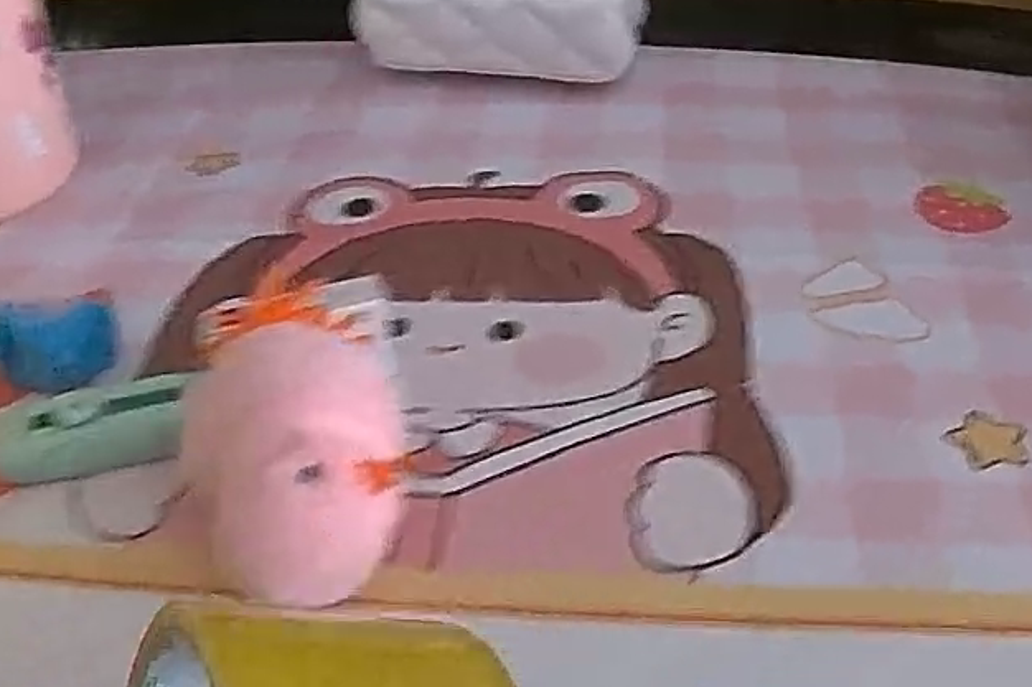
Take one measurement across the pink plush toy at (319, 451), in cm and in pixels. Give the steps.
Physical span ≈ 5.8 cm
Endpoints: (180, 447), (405, 454)
Span in pixels = sqrt((405 - 180)^2 + (454 - 447)^2) = 225 px
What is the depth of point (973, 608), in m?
0.286
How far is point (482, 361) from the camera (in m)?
0.384
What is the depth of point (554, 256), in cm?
42.6
